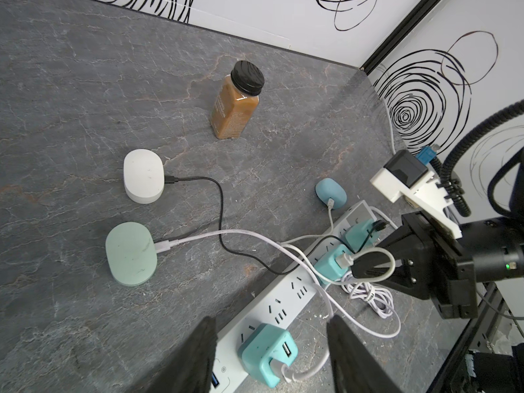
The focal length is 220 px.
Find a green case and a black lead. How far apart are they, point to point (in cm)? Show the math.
Green case: at (131, 254), depth ≈ 21.8 cm
Black lead: at (222, 214), depth ≈ 30.8 cm
Difference in the image plane ≈ 7.4 cm
Depth difference = 30.8 − 21.8 = 9.0 cm
Distance = √(difference in the image plane² + depth difference²) = √(7.4² + 9.0²) = 11.7 cm
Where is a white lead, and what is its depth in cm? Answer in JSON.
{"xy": [393, 260], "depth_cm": 24.8}
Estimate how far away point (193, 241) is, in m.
0.278
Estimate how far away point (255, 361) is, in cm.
20.0
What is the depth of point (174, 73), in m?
0.362
